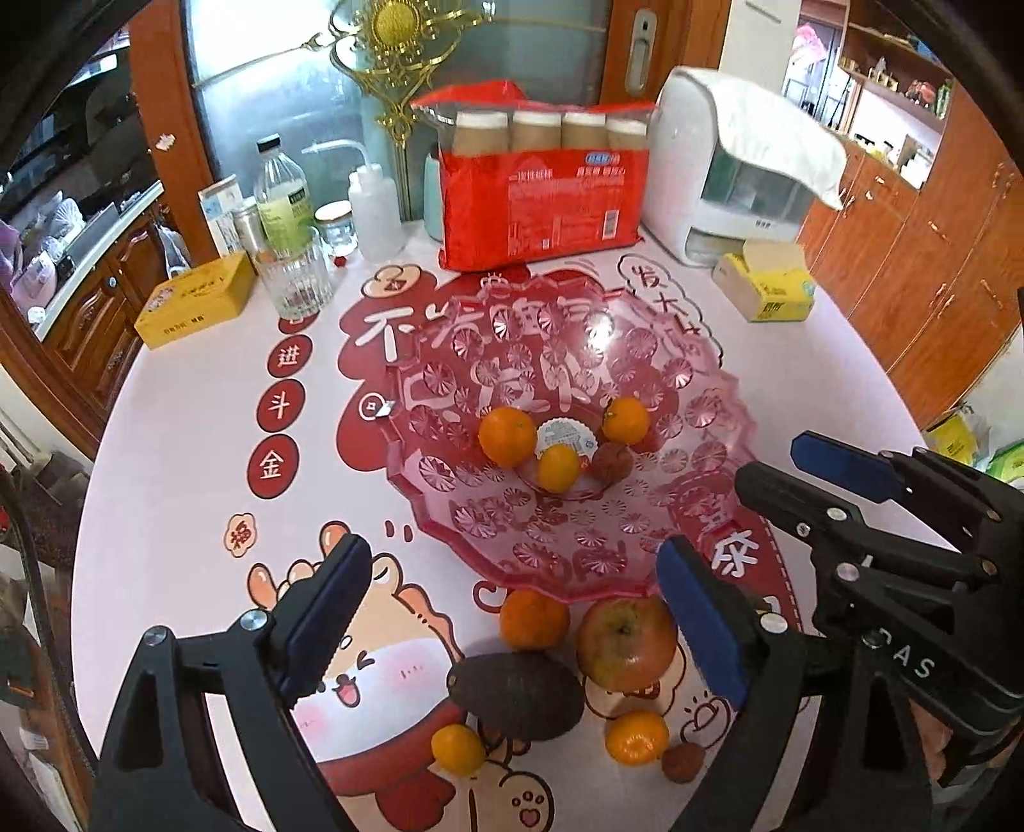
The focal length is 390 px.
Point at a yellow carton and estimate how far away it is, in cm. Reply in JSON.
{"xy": [769, 284], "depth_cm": 41.1}
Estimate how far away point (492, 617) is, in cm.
25.0
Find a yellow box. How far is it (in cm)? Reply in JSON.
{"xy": [208, 296], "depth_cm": 37.1}
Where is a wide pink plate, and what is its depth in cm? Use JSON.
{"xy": [549, 347], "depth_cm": 35.8}
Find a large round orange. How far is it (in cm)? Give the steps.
Location: (506, 434)
Edge pixels: (494, 409), (521, 463)
Apparent size = √((521 - 494)² + (463 - 409)²) = 60 px
True size ≈ 4.5 cm
Depth = focal length × true size / apparent size = 390 × 4.5 / 60 = 29.2 cm
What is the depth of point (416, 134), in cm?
44.4
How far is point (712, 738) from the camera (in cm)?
19.6
